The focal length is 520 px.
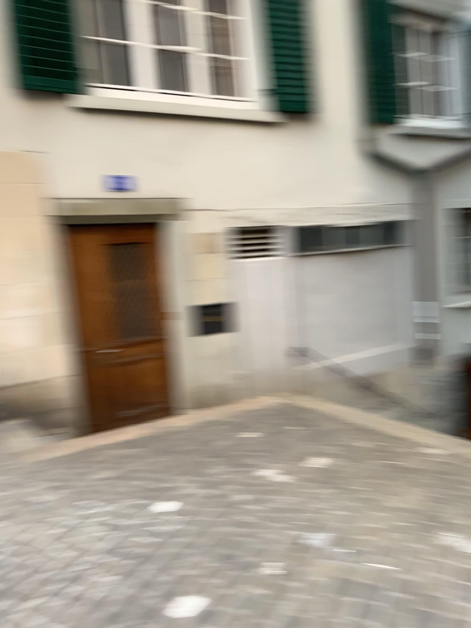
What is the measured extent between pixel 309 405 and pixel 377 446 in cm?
129

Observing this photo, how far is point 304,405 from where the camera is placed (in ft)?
15.6

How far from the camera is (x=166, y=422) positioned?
4359mm

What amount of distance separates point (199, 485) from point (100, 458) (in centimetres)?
88

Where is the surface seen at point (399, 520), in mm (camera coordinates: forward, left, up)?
(2461, -776, -999)

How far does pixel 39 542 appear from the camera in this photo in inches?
97.1

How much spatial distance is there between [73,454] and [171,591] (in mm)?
1827

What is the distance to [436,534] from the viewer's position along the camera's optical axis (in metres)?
2.33

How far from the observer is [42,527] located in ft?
8.53

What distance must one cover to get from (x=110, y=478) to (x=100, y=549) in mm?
804

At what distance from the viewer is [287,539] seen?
2.35m

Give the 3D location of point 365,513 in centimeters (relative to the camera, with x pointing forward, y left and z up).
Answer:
(254, -64, -100)

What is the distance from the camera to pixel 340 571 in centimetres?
209

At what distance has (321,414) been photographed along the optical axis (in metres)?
4.34

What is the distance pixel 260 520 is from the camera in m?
2.54

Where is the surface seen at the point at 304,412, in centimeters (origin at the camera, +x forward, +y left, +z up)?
(446, -59, -89)
